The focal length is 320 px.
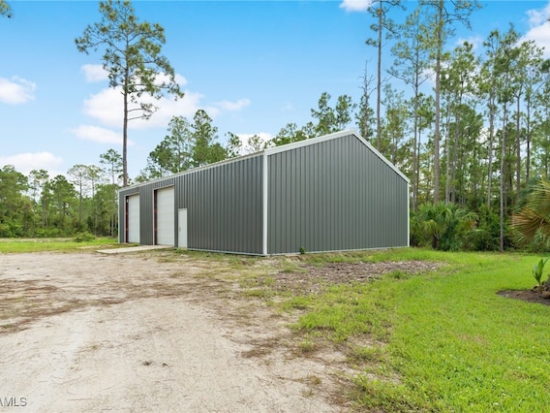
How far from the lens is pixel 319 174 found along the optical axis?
11586mm

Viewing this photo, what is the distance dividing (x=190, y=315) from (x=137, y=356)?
1.33m

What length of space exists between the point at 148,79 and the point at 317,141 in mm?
13716

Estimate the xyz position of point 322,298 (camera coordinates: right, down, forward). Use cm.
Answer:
(77, 147, 514)

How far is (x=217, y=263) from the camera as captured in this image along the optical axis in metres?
9.55

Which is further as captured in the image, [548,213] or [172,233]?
[172,233]

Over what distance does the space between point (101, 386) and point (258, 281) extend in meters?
4.46

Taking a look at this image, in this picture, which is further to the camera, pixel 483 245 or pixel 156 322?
pixel 483 245

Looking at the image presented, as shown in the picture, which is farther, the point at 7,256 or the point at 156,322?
the point at 7,256

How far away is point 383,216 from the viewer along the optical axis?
13738mm

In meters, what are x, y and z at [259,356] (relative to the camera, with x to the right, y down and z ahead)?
(-0.14, 1.35, 2.88)

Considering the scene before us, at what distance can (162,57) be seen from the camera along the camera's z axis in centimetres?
1984

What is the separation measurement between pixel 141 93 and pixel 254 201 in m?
14.0

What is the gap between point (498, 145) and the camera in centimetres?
2840

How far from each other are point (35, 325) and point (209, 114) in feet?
92.4

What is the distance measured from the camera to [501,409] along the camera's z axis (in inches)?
80.2

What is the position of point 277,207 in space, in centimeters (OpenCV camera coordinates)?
(7, 5, 1044)

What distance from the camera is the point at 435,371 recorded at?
8.20 ft

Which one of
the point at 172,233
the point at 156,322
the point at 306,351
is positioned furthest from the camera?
the point at 172,233

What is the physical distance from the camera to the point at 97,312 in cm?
426

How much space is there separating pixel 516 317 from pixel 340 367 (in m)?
2.79

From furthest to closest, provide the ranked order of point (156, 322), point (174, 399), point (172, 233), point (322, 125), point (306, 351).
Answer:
point (322, 125)
point (172, 233)
point (156, 322)
point (306, 351)
point (174, 399)

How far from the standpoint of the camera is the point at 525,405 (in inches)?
81.7
